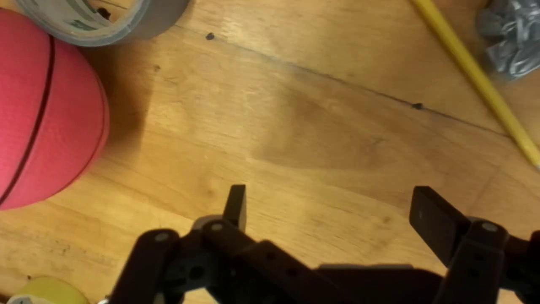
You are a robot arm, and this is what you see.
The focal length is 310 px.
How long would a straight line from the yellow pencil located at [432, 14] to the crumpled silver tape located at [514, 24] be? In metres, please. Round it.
0.04
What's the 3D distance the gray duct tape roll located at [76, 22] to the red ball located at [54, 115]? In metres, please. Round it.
0.06
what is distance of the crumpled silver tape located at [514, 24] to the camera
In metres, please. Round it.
0.16
